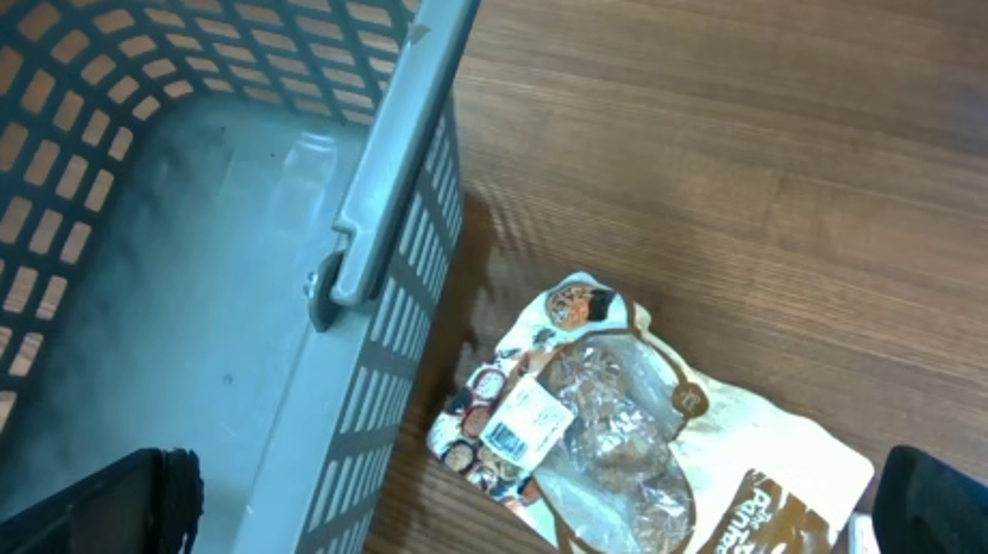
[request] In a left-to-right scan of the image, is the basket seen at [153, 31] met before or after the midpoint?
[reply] before
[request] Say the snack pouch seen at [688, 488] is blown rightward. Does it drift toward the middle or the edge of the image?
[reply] the edge
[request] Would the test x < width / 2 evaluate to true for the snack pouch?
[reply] no
